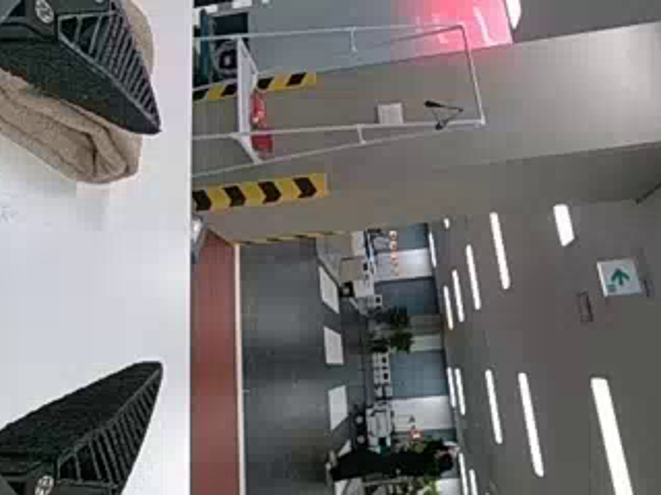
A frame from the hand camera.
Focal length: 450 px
From the lens, point column 240, row 54 is about 7 feet away.
Point column 507, row 250 lies at roughly 20 feet from the camera.
Point column 618, row 320 is at a depth of 11 feet.
